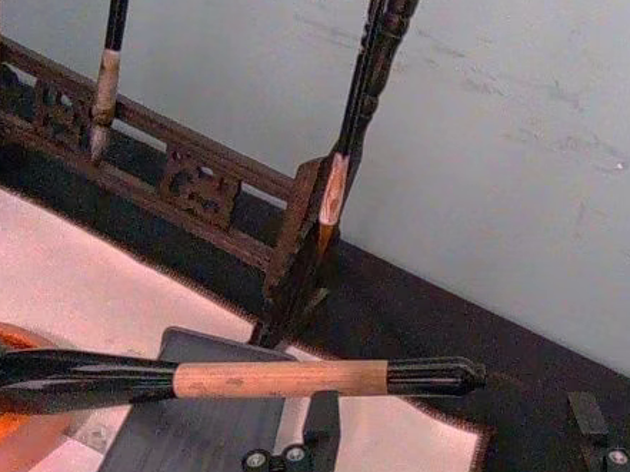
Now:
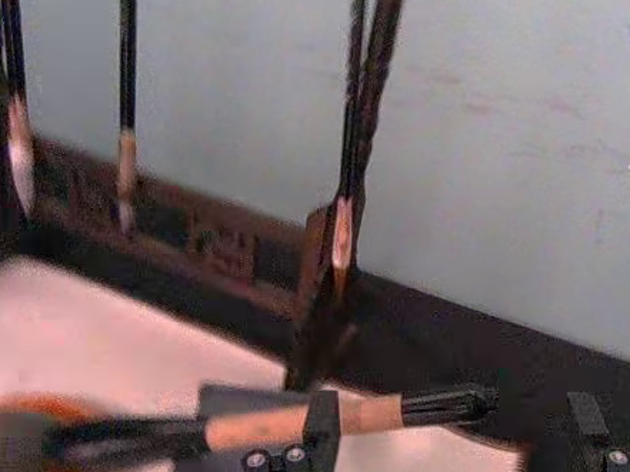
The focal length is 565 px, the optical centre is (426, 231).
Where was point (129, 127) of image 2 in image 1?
[114, 49]
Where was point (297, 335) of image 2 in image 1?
[272, 291]
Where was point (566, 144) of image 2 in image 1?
[561, 134]
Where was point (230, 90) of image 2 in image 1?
[221, 28]
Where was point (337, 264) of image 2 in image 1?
[325, 221]
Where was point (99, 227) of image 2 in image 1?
[64, 149]
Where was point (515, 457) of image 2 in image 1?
[475, 438]
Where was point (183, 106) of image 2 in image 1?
[167, 37]
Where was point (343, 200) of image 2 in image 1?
[341, 155]
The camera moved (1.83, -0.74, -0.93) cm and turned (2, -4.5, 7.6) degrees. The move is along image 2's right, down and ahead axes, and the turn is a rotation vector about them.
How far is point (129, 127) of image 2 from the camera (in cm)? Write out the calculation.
Same point in image 1: (114, 49)
Lens distortion: small
With the camera's turn undone = (114, 49) rotated by (-2, 4.5, -7.6) degrees = (153, 115)
Disparity in x = 153 - 129 = 24 px
Pixels from centre = 153 - 426 = -273 px
Depth = (focal length × move right - pixels from centre × move ahead) / disparity = (565 × 1.83 - (-273) × (-0.93)) / 24 = (1033.95 - 253.89) / 24 = 780.06 / 24 = 32.5 cm
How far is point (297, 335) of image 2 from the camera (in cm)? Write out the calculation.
Same point in image 1: (272, 291)
Lens distortion: small
With the camera's turn undone = (272, 291) rotated by (-2, 4.5, -7.6) degrees = (328, 326)
Disparity in x = 328 - 297 = 31 px
Pixels from centre = 328 - 426 = -98 px
Depth = (focal length × move right - pixels from centre × move ahead) / disparity = (565 × 1.83 - (-98) × (-0.93)) / 31 = (1033.95 - 91.14) / 31 = 942.81 / 31 = 30.4 cm
